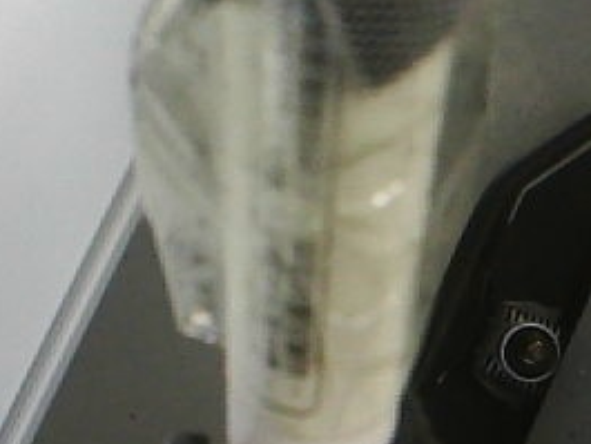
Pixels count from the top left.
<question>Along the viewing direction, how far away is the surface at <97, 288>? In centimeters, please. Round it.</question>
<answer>40</answer>
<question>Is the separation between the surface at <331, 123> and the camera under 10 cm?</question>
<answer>yes</answer>
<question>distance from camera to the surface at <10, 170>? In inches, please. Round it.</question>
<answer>14</answer>
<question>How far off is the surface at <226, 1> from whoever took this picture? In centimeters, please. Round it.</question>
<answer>8</answer>
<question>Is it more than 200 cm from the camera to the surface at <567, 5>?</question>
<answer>no</answer>
